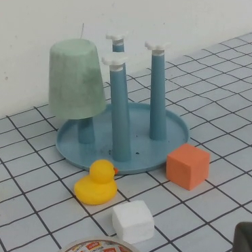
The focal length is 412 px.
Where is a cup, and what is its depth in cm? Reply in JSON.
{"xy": [75, 78], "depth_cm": 53.0}
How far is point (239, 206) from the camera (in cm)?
46.7
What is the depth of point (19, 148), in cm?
61.3
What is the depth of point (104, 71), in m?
0.80
